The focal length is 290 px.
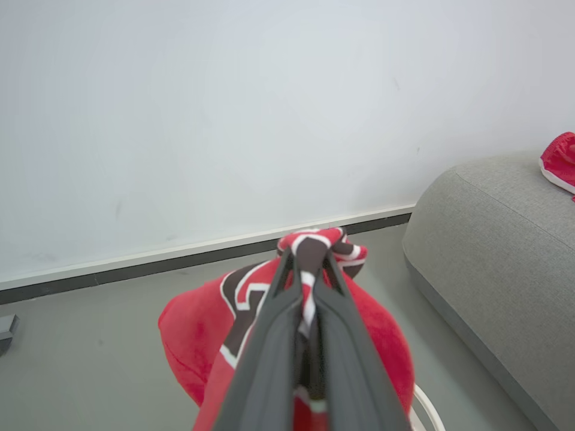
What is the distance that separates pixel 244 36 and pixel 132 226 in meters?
0.458

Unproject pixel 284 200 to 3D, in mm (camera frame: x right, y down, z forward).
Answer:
(-4, -39, 759)

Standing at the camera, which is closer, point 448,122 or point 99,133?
point 99,133

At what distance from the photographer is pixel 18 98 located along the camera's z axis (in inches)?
19.00

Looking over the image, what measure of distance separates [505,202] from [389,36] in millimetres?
411

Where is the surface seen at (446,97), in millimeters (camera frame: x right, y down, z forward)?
(408, -304, 735)

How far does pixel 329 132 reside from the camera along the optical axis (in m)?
0.691

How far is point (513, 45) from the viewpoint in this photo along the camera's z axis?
705 millimetres

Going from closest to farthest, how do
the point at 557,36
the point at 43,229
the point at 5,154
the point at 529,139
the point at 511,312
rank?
the point at 511,312, the point at 5,154, the point at 43,229, the point at 557,36, the point at 529,139

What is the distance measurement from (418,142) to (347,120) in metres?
0.240

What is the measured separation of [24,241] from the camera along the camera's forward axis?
0.608 m

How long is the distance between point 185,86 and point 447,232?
1.836ft

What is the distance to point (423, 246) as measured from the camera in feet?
1.982

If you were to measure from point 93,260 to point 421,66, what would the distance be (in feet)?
2.888

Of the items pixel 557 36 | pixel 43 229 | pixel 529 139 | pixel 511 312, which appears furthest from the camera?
pixel 529 139

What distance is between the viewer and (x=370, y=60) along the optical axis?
62.7 centimetres

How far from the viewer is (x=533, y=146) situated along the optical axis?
0.947m

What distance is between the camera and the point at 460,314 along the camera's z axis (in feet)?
1.740

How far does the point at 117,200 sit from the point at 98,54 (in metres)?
0.272

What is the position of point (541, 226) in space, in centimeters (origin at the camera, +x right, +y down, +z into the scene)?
(38.0, 1.6, 40.9)

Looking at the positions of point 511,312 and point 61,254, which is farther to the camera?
point 61,254

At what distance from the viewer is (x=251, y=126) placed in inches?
24.71

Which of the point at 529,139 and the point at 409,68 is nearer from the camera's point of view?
the point at 409,68
